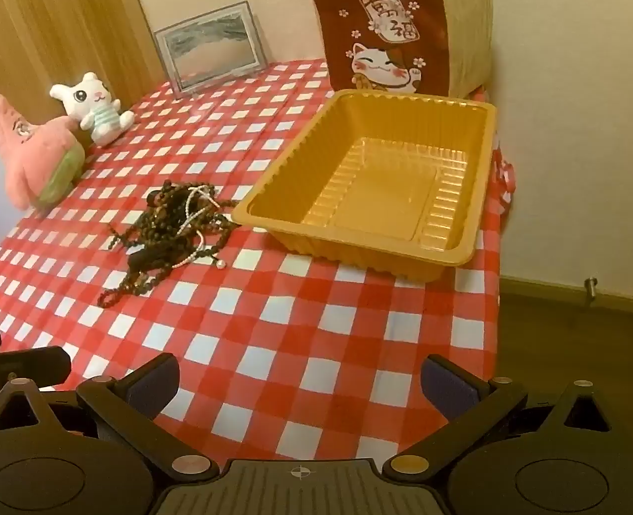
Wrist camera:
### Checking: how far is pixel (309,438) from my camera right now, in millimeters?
237 millimeters.

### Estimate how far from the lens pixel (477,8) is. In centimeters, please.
41.1 centimeters.

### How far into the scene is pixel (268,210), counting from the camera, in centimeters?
35.5 centimeters.

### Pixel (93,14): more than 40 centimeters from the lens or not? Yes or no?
Yes.

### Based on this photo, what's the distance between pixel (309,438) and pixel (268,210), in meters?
0.211 meters.

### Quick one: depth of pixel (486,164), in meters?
0.310 meters.

